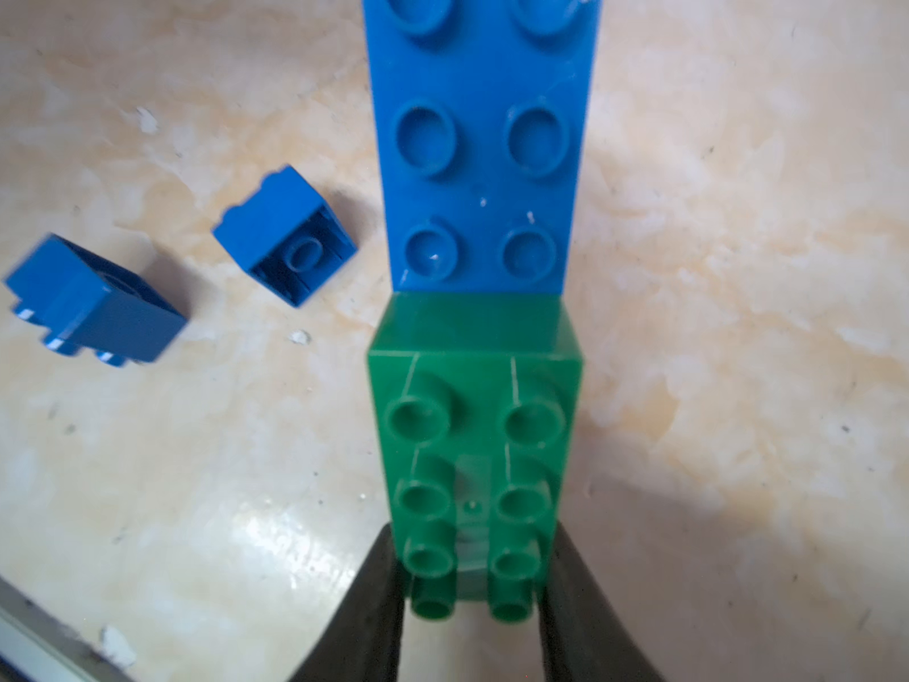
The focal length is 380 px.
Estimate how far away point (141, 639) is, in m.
0.12
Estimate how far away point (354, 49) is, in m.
0.18
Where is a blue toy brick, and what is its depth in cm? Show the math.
Location: (284, 237)
Endpoints: (247, 273), (324, 201)
Apparent size = √((324 − 247)² + (273 − 201)²) = 105 px
Physical size ≈ 3.2 cm
Distance from the camera = focal length × physical size ÷ apparent size = 380 × 3.2 ÷ 105 = 11.6 cm
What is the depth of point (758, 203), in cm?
14.7
